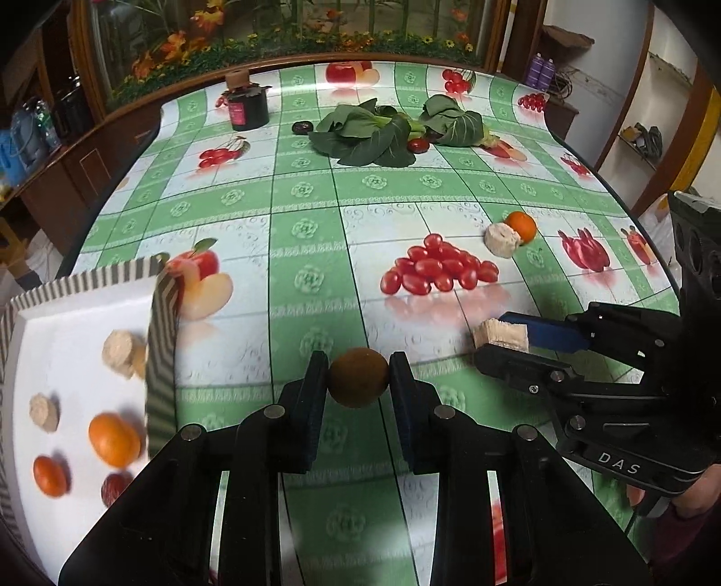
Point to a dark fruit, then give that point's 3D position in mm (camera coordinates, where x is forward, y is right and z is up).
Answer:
(301, 127), at (297, -70, 208)

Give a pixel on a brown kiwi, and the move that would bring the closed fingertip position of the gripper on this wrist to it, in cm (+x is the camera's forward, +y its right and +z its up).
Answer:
[358,377], offset (-2.3, 0.1, 0.2)

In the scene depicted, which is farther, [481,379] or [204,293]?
[204,293]

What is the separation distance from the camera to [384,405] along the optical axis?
14.5 cm

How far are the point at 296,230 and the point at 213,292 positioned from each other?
80 millimetres

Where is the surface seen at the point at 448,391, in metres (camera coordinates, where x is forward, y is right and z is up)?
(0.150, 0.053, -0.057)

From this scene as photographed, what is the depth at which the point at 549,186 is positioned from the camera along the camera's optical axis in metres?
0.291

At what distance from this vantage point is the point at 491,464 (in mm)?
62

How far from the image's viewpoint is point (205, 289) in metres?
0.179

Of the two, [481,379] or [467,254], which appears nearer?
[481,379]

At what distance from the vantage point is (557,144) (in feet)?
1.322

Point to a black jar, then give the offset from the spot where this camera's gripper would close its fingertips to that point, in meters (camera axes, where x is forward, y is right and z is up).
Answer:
(248, 108), offset (0.163, -0.147, 0.287)

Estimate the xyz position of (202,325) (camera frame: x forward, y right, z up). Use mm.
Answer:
(164, -103, -21)

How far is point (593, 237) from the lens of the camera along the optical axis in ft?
0.798

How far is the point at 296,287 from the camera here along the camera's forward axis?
18.3cm

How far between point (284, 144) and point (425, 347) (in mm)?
281

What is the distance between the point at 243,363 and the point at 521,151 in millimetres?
467

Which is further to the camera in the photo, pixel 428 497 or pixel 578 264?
pixel 578 264

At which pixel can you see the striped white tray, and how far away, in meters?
(160, 316), 0.137 meters

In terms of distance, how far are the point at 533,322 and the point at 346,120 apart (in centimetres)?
25.8

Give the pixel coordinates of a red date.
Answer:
(115, 489)

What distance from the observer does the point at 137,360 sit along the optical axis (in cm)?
12.2
